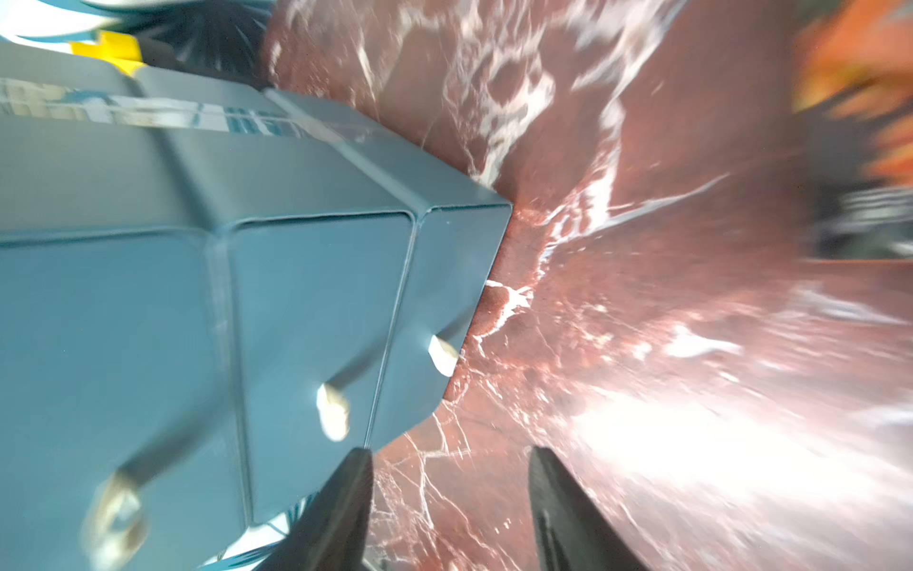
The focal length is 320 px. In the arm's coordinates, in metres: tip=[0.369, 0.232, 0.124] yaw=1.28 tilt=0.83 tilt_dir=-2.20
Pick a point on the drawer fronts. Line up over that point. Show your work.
Drawer fronts: at (316, 317)
Spot straight below the gripper: (604, 349)
Gap right in the image ≈ -0.068 m
Gap up in the image ≈ 0.028 m
Image right, in the arm's axes = (cos(yaw), sin(yaw)) = (cos(1.28), sin(1.28)) = (0.287, 0.958)
Image up, in the arm's axes = (-sin(yaw), cos(yaw)) = (-0.958, 0.287)
Move = gap right × image right + gap up × image up = -0.068 × (0.287, 0.958) + 0.028 × (-0.958, 0.287) = (-0.046, -0.057) m
Goal = tip + move = (0.369, 0.232) + (-0.046, -0.057) = (0.323, 0.175) m
Distance to move = √((-0.046)² + (-0.057)²) = 0.073 m
Lined up before the move (within 0.02 m)? 0.073 ≥ 0.02, so no
